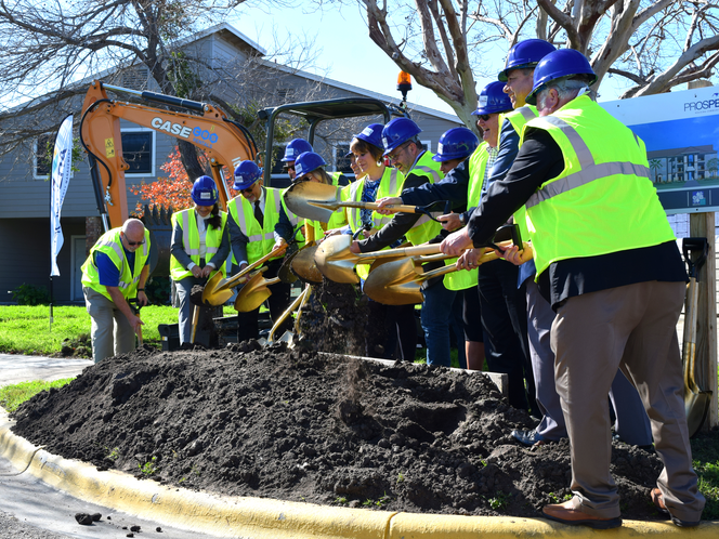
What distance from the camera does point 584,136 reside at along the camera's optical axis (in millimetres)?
2742

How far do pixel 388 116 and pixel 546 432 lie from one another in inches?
196

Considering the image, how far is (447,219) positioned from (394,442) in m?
1.36

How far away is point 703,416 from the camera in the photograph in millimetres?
4111

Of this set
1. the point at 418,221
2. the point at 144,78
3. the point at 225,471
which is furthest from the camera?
the point at 144,78

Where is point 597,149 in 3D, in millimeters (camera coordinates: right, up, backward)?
(945, 476, -2744)

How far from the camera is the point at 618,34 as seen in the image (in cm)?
864

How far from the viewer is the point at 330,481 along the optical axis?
3320 mm

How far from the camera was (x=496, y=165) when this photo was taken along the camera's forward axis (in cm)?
373

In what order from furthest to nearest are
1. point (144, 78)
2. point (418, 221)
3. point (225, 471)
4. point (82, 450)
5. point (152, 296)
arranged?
point (152, 296) → point (144, 78) → point (418, 221) → point (82, 450) → point (225, 471)

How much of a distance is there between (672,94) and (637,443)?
2.12 m

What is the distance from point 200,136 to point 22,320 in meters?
7.52

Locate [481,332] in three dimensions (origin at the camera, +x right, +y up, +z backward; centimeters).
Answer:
(88, -46, -497)

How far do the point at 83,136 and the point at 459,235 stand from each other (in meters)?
6.81

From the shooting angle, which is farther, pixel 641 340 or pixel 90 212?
pixel 90 212

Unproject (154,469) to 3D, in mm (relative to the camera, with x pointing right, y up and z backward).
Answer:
(-1141, -1111, -3862)

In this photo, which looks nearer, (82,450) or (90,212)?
(82,450)

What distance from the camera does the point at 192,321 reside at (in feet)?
23.4

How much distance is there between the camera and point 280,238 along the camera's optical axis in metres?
6.67

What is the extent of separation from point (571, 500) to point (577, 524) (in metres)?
0.10

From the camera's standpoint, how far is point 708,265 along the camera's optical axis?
4.33m

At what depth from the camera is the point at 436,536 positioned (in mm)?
2824

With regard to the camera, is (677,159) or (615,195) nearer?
(615,195)
